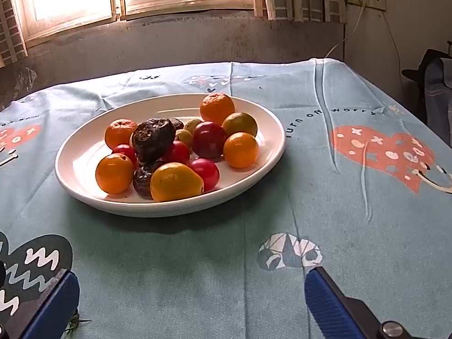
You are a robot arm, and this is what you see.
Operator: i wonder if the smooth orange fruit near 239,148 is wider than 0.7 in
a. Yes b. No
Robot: a
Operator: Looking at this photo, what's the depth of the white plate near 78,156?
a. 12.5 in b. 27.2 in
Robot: a
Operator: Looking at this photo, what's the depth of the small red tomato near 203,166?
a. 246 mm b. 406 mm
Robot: a
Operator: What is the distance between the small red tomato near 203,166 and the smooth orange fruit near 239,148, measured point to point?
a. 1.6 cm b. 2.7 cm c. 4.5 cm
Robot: c
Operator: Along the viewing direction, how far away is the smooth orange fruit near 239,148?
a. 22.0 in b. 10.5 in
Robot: b
